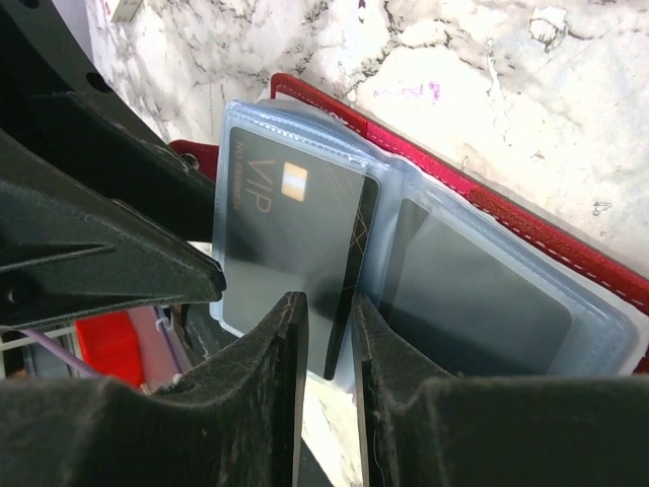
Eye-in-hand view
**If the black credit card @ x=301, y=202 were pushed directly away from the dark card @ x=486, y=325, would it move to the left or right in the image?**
Left

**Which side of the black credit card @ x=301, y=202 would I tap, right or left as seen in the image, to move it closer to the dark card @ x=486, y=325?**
Left

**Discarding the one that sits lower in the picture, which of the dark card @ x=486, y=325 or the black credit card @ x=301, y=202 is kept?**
The black credit card

